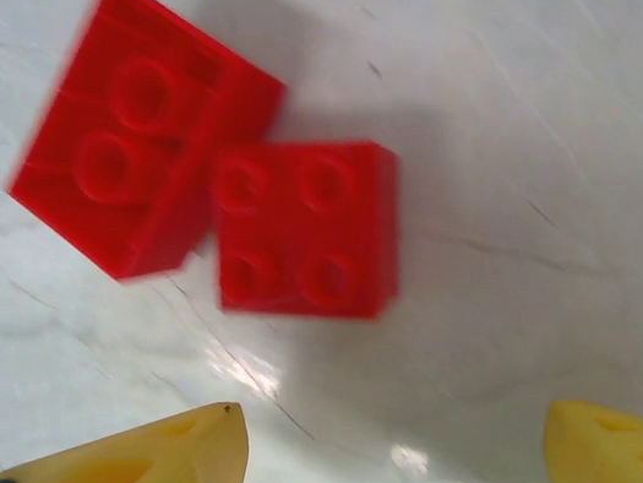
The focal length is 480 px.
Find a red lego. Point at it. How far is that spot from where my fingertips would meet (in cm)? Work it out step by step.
Where the fingertips would meet: at (393, 427), depth ≈ 9.3 cm
Red lego: at (148, 102), depth ≈ 8.9 cm
Forward = object depth − fingertip depth = 8.9 − 9.3 = -0.4 cm
Right of the fingertips ≈ -4.6 cm
Down from the fingertips ≈ -6.2 cm
Distance = √(forward² + right² + down²) = √((-0.4)² + (-4.6)² + (-6.2)²) = 7.7 cm
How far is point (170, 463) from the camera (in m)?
0.067
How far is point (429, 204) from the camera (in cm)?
10.0
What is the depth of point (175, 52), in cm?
8.7
